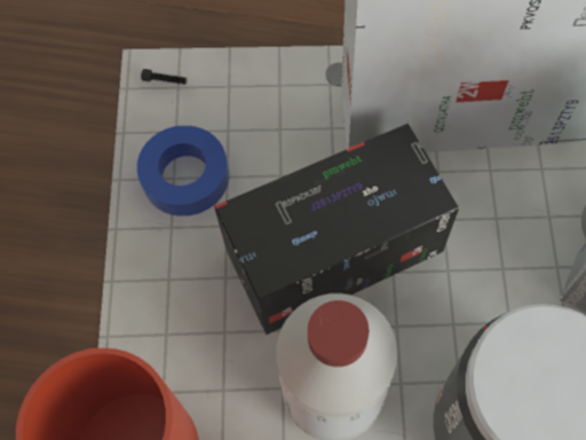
<question>Do you think the spot at column 579, row 142 or the bottle @ column 335, row 366 is closer to the camera?
1) the bottle @ column 335, row 366
2) the spot at column 579, row 142</question>
<answer>1</answer>
<question>Do you think the jar @ column 535, row 395 or the spot at column 409, row 266 is closer to the camera?
1) the jar @ column 535, row 395
2) the spot at column 409, row 266</question>
<answer>1</answer>
<question>Do you think the spot at column 119, row 112 or the spot at column 425, row 423 is closer to the camera?
1) the spot at column 119, row 112
2) the spot at column 425, row 423</question>
<answer>2</answer>
<question>Do you think the spot at column 324, row 214 or the spot at column 537, row 172 is closer to the camera?
1) the spot at column 324, row 214
2) the spot at column 537, row 172</question>
<answer>1</answer>
<question>Can you tell how far the spot at column 333, row 55 is from the camera?
1) 368 millimetres
2) 626 millimetres
3) 1064 millimetres
4) 217 millimetres</question>
<answer>2</answer>
